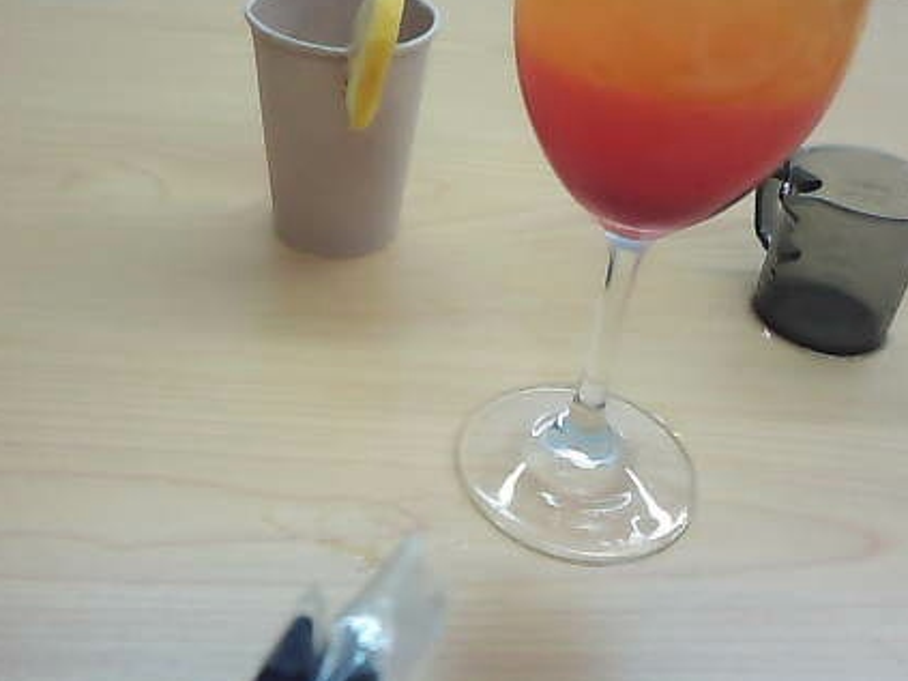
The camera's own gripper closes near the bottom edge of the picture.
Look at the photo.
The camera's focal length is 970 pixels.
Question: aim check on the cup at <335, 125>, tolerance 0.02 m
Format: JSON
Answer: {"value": false}

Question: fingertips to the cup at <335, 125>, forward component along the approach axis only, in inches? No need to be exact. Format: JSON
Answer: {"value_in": 11}

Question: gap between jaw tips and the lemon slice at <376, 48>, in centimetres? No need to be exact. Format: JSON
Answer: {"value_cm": 24}

